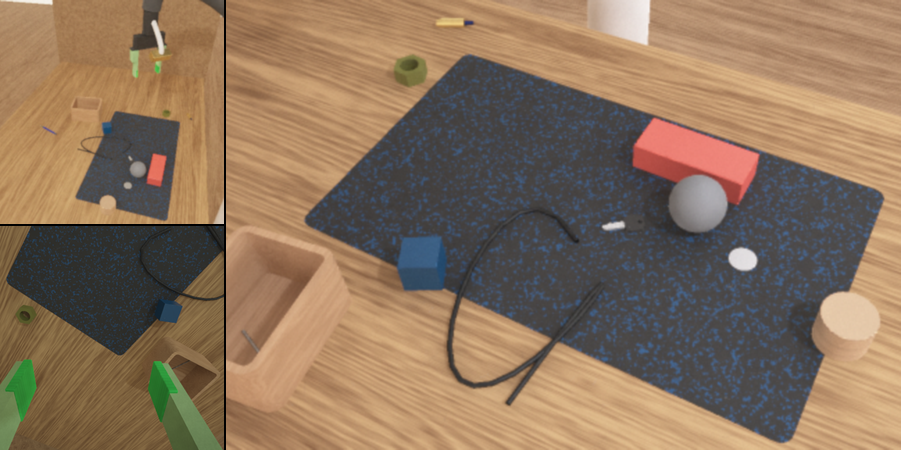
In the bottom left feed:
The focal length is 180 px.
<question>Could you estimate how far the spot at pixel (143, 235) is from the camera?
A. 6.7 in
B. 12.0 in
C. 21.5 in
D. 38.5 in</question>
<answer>B</answer>
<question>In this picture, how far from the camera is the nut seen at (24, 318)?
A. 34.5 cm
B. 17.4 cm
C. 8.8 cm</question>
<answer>A</answer>
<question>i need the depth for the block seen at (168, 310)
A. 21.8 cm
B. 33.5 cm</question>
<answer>B</answer>
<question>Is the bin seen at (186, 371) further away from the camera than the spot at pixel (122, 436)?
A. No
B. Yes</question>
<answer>A</answer>
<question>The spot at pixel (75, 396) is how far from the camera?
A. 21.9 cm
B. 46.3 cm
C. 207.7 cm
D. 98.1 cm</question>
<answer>B</answer>
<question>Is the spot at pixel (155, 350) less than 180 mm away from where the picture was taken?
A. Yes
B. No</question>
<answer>B</answer>
